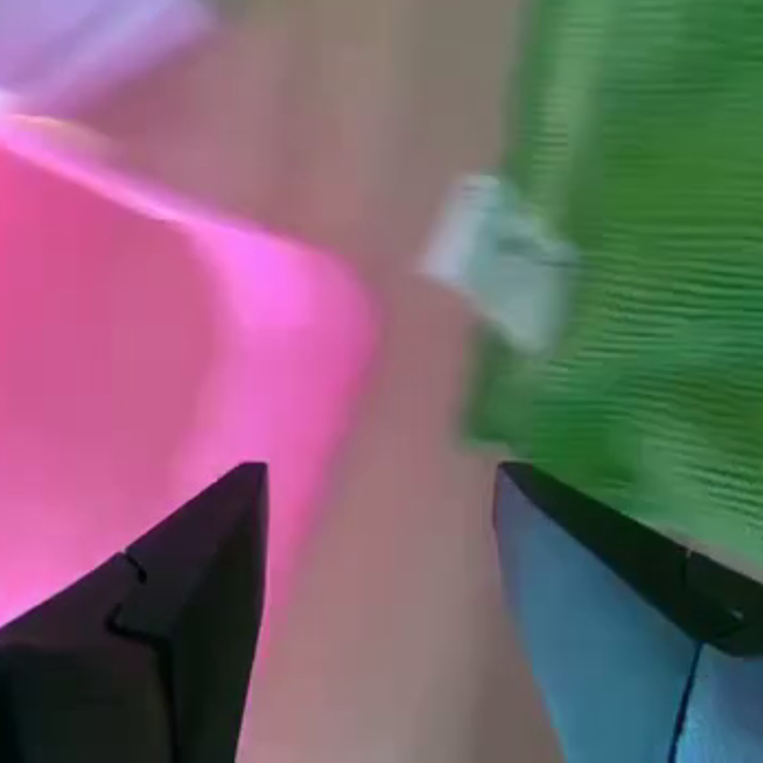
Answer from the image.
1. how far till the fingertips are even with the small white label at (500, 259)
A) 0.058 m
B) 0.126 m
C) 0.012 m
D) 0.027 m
A
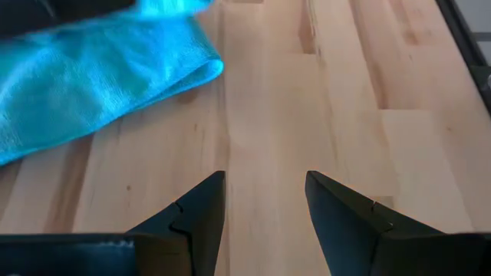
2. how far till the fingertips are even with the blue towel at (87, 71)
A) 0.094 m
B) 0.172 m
A
